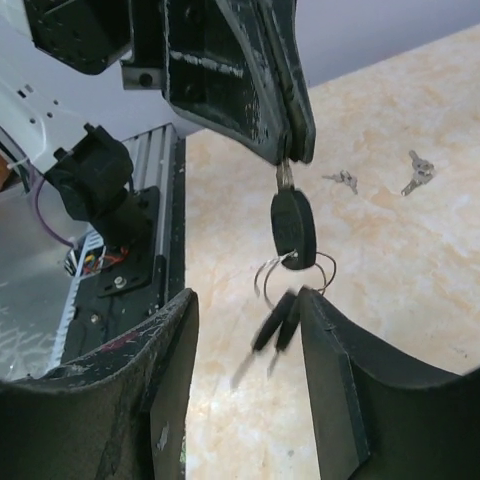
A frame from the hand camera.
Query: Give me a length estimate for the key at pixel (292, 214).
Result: About 3.7 cm
